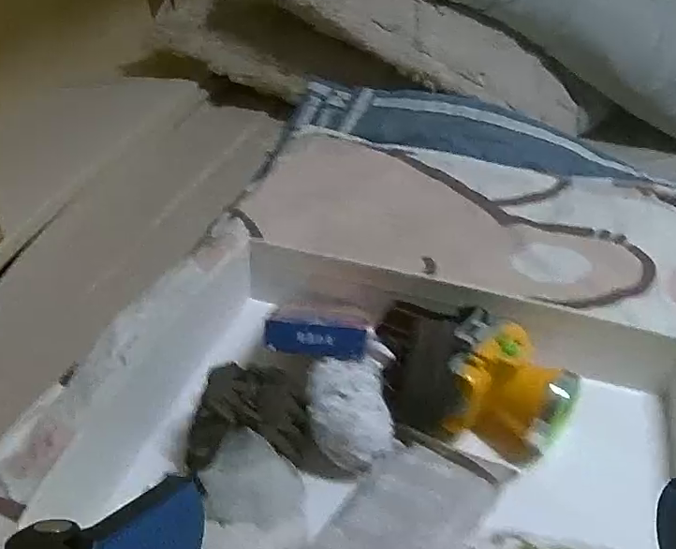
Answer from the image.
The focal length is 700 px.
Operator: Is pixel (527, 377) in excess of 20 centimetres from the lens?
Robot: Yes
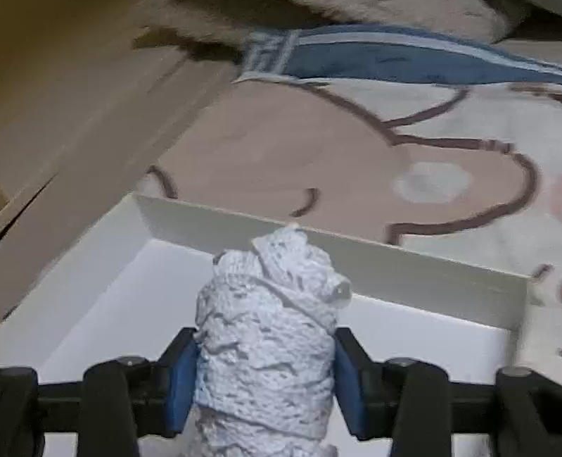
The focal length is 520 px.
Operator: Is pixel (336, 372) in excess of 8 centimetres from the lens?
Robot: Yes
